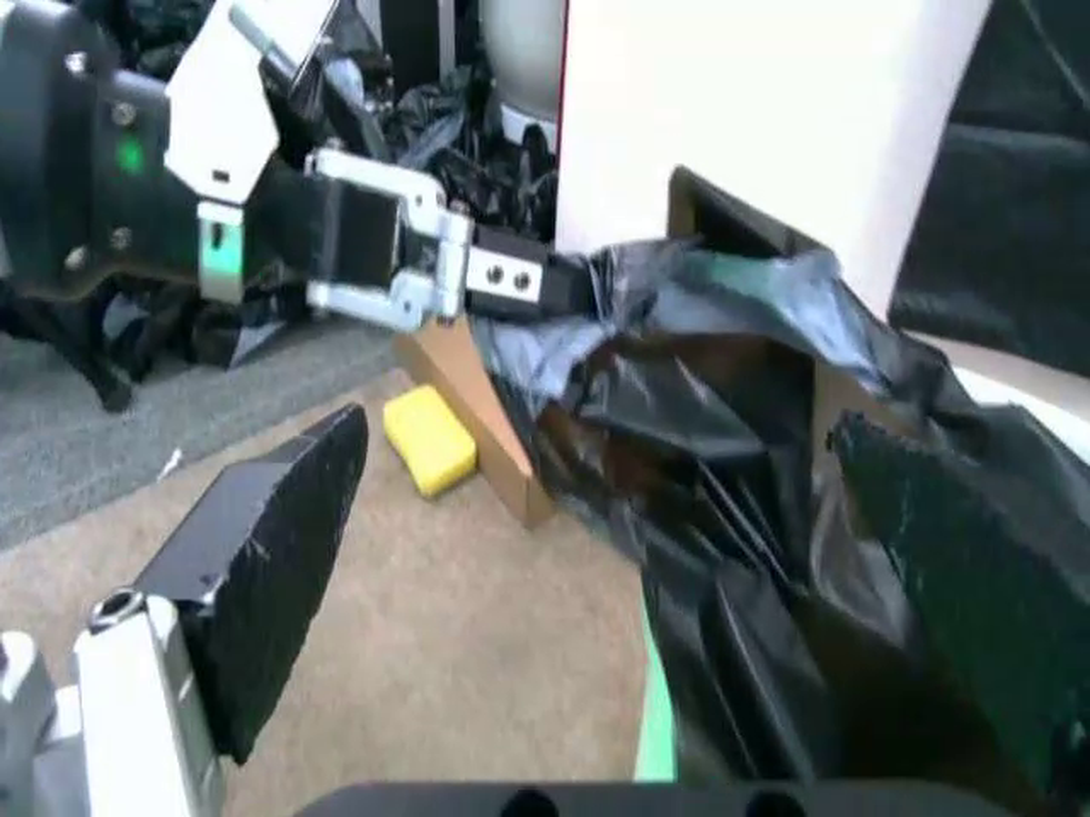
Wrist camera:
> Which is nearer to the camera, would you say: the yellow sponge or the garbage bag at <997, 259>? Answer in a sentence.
The garbage bag is the nearer one.
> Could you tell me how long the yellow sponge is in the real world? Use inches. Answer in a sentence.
It comes to about 4.2 inches.
